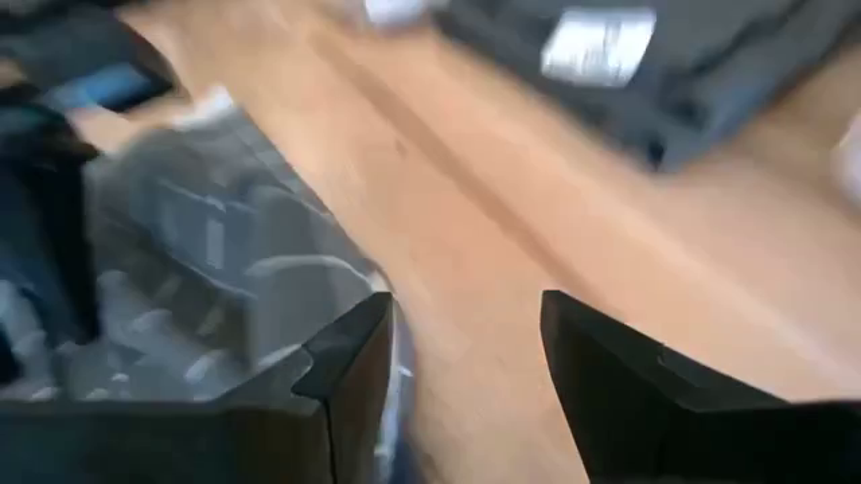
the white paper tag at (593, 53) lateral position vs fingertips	right 0.078 m
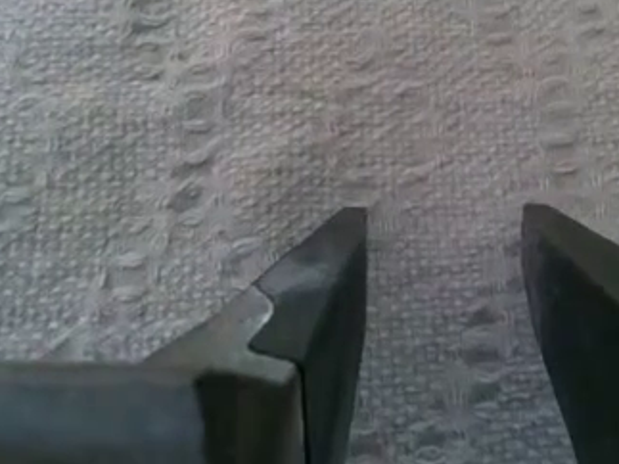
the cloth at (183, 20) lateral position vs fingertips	left 0.053 m
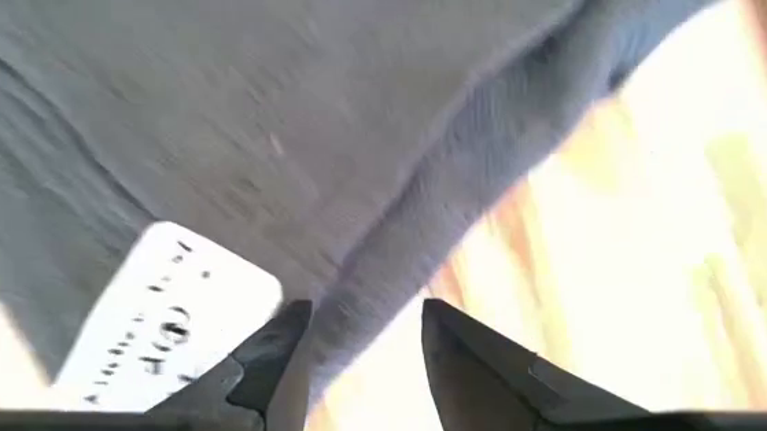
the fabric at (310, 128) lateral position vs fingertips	left 0.018 m
